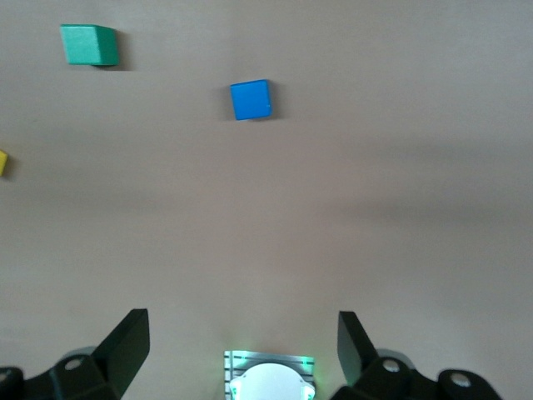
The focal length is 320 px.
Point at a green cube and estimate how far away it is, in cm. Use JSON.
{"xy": [89, 45], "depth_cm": 43.5}
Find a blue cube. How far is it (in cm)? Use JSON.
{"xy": [251, 96], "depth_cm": 45.2}
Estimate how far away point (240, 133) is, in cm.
51.7
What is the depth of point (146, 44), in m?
0.476
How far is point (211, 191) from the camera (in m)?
0.558
